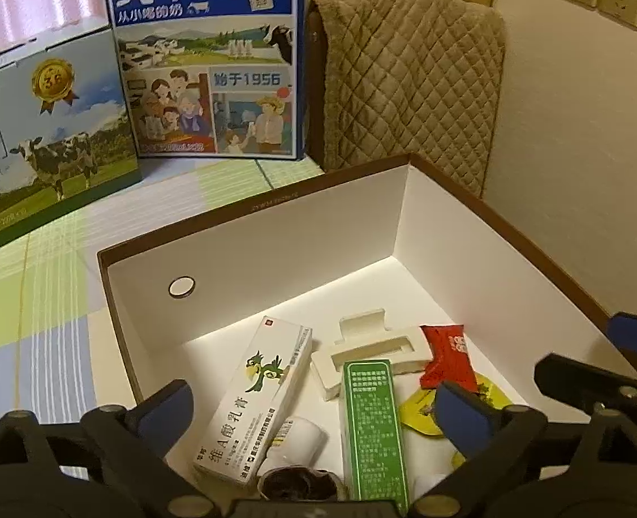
Does point [485, 325] or point [63, 18] sit farther from the camera? point [63, 18]
In terms of distance from the camera, does point [321, 423] exceed point [610, 147]? Yes or no? no
Judging from the image, how far is point [485, 325] from point [17, 20] in m? Digits only. 1.388
Please tell me the depth of point [17, 20] as seen from the camera. Answer in m. Digits only. 0.859
Identify whichever of point [474, 12] and point [5, 244] lies farther from the camera. point [474, 12]
Estimate the distance that separates point [63, 18] and point [5, 244]. Answer in m. Digits only. 0.954
